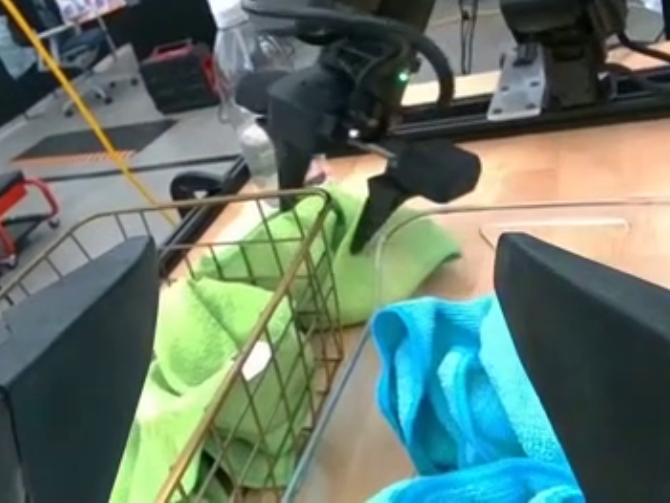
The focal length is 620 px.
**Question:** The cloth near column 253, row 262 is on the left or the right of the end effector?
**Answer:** Left.

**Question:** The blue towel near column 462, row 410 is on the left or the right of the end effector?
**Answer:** Right.

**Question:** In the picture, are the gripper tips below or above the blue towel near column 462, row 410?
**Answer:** Above.

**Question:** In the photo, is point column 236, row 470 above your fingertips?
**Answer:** No.

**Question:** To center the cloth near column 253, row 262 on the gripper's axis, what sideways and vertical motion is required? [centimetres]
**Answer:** 2.3 cm left, then 17.9 cm down.

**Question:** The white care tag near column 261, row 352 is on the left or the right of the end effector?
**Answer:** Left.

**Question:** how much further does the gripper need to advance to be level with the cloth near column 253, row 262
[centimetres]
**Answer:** 32.7 cm.

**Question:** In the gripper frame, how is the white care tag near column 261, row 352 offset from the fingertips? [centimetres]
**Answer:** 1.5 cm left, then 15.5 cm down, then 18.4 cm forward.

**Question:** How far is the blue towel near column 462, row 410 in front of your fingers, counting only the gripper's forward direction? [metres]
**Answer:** 0.122 m.

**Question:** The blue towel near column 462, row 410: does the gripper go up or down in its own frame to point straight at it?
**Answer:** Down.

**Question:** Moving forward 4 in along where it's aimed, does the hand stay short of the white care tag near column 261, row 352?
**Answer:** Yes.

